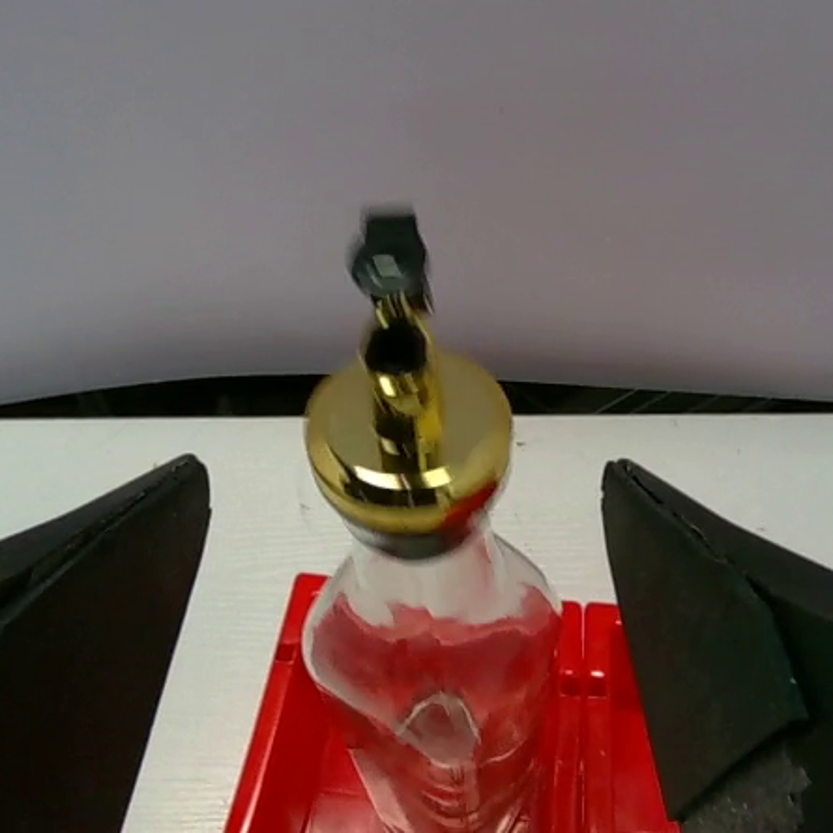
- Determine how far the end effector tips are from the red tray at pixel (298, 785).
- 0.199 m
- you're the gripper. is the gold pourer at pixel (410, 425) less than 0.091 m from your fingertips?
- yes
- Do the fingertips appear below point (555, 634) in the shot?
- no
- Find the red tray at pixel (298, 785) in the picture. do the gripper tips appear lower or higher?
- higher
